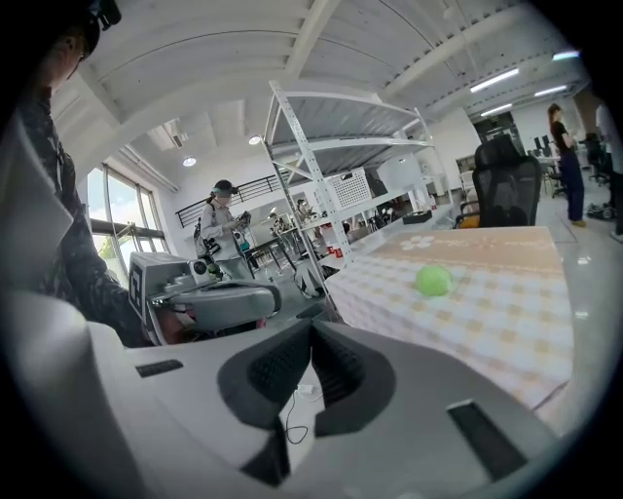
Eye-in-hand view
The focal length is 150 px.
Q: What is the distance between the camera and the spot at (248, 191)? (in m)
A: Estimated at 5.98 meters.
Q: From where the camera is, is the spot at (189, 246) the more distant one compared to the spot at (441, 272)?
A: yep
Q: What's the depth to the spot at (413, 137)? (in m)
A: Around 3.96 meters.
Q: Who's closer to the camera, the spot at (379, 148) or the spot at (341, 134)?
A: That's the spot at (379, 148).
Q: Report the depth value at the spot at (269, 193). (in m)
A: The spot at (269, 193) sits about 6.34 meters away.
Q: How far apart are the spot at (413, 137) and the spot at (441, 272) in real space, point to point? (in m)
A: Roughly 6.29 meters.
